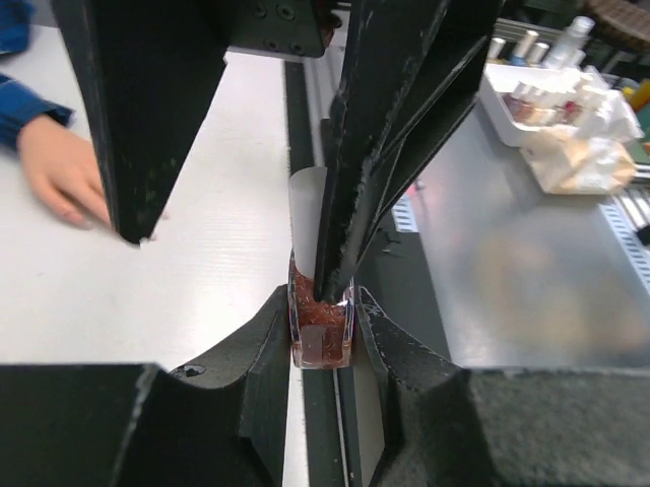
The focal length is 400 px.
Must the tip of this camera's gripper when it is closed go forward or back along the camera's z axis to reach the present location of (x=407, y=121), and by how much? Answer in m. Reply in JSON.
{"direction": "back", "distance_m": 0.052}

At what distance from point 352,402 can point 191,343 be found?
17.0cm

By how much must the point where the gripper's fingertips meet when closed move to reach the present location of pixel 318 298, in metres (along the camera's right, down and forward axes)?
(-0.001, -0.003, -0.037)

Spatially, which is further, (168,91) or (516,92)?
(516,92)

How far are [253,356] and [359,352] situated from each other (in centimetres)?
3.9

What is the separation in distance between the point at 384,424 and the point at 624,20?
2004mm

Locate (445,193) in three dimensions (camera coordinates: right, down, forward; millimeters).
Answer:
(171, -82, 576)

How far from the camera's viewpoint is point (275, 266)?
1.509 ft

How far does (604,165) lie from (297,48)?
0.644m

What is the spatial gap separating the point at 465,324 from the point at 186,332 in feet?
1.021

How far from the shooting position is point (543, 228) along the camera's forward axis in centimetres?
58.3

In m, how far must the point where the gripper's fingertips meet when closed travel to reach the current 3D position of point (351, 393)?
0.281

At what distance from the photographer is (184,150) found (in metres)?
0.133

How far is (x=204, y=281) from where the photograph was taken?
0.431 metres

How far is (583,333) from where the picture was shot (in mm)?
498

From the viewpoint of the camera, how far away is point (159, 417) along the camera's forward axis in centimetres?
3.7

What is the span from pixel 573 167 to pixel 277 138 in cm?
43.6

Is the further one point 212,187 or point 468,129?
point 468,129

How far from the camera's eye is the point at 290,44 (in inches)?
5.39

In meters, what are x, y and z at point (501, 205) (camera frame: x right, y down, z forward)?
(0.258, -0.066, 0.589)

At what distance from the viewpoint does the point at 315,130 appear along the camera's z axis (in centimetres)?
59.1

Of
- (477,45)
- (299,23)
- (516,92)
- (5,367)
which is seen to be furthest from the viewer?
(516,92)

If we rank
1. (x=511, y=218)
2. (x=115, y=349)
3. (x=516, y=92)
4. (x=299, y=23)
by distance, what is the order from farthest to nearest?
(x=516, y=92)
(x=511, y=218)
(x=115, y=349)
(x=299, y=23)

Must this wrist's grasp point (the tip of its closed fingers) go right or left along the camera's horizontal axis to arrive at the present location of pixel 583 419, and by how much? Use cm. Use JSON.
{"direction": "right", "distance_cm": 2.2}

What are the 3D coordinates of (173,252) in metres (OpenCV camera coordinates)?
(-0.171, 0.003, 0.441)

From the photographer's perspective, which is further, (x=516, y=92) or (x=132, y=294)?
(x=516, y=92)

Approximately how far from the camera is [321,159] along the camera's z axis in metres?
0.561
